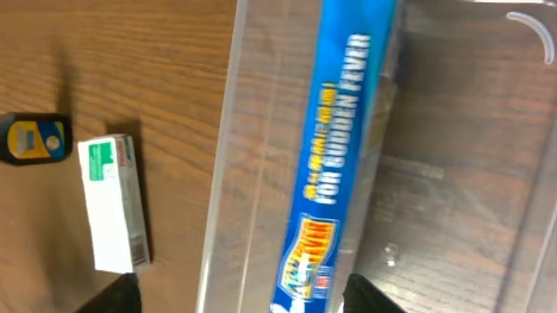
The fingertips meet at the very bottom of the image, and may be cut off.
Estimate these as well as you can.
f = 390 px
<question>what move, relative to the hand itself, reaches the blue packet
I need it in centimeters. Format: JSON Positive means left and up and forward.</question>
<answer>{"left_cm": -4.0, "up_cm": 6.6, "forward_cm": 7.3}</answer>
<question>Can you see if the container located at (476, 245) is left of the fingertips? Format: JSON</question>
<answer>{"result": false}</answer>
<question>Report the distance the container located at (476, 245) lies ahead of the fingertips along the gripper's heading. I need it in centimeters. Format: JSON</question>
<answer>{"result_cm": 9.8}</answer>
